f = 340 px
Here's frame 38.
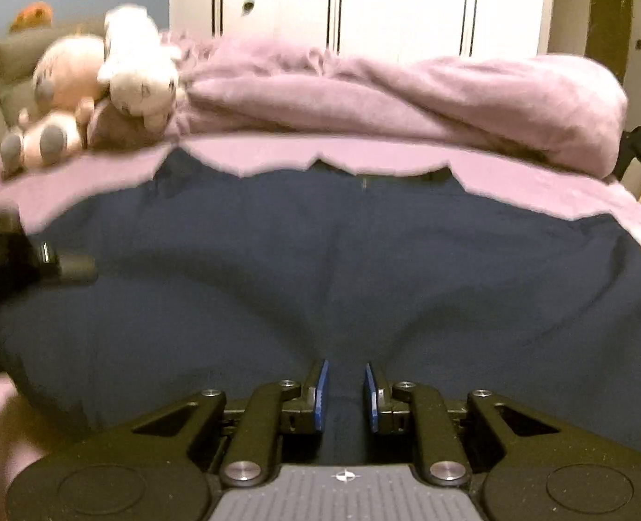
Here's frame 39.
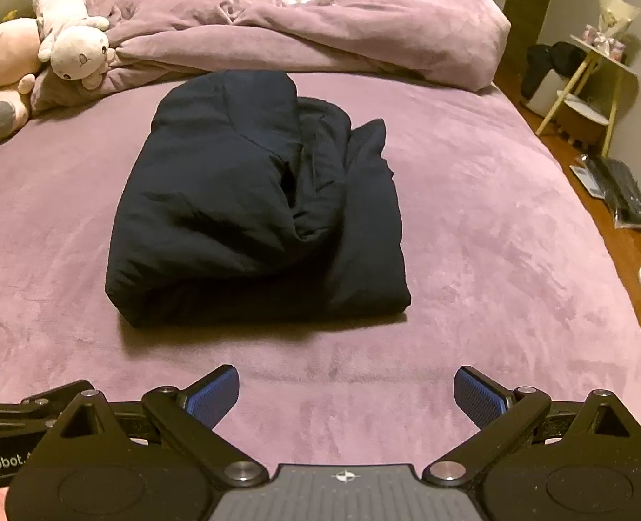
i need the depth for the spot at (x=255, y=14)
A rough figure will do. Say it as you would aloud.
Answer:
six hundred ninety-eight millimetres
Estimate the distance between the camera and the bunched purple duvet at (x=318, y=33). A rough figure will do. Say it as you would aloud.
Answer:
six hundred eighty millimetres
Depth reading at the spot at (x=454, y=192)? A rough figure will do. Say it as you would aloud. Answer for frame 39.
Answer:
four hundred forty-eight millimetres
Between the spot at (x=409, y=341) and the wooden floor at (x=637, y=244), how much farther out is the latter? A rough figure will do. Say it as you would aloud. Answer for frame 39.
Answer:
eight hundred eighty-five millimetres
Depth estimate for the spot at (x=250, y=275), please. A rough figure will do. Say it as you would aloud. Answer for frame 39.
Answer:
two hundred sixty-four millimetres
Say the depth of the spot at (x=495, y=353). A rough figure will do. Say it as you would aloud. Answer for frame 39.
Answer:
two hundred eighty-seven millimetres
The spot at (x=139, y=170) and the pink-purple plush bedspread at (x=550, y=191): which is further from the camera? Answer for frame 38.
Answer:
the spot at (x=139, y=170)
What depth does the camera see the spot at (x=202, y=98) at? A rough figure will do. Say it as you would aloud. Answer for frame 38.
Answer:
six hundred ninety-five millimetres
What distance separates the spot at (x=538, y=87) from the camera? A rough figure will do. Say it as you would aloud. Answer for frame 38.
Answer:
five hundred millimetres
